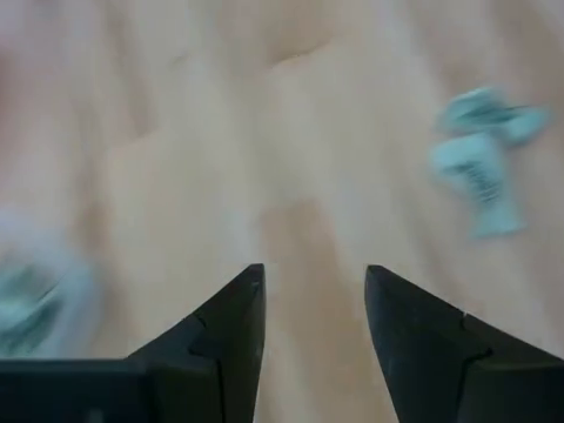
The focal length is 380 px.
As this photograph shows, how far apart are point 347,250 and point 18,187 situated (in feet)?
0.761

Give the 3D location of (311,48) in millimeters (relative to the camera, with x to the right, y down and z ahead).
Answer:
(20, -107, 250)

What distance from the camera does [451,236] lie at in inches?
8.53

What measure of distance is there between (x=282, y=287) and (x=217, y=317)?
0.514 feet

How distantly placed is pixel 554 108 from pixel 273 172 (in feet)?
0.553

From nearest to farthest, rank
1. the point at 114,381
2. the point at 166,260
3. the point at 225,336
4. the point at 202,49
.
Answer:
1. the point at 114,381
2. the point at 225,336
3. the point at 166,260
4. the point at 202,49

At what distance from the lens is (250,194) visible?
23.9 centimetres

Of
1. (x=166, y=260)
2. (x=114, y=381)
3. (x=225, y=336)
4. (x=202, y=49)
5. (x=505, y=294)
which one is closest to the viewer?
(x=114, y=381)

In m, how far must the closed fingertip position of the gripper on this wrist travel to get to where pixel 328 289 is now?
0.117

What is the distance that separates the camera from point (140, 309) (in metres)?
0.238

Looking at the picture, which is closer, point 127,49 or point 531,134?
point 531,134

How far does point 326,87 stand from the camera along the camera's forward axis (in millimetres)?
244

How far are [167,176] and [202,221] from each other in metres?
0.039

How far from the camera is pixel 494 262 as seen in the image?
21.1 cm

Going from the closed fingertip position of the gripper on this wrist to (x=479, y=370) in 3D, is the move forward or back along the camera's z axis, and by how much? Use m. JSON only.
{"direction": "back", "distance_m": 0.054}

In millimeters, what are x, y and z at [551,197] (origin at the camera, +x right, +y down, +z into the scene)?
(151, -8, 212)

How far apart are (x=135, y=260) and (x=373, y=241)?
0.149 meters

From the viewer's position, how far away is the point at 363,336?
8.46 inches

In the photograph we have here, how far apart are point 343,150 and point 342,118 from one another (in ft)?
0.071

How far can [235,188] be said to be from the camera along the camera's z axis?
241 mm

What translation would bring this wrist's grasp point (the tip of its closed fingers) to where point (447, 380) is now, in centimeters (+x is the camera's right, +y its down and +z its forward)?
(1.8, 0.9, -4.5)

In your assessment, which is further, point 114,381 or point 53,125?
point 53,125

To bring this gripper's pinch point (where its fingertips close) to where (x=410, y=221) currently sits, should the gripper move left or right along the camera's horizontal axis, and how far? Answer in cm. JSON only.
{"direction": "right", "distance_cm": 6.5}

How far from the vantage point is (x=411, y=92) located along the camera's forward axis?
0.769 feet

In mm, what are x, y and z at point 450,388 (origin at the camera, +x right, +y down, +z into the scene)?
(28, 30, 63)

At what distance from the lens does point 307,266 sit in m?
0.226

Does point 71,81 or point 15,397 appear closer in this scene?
point 15,397
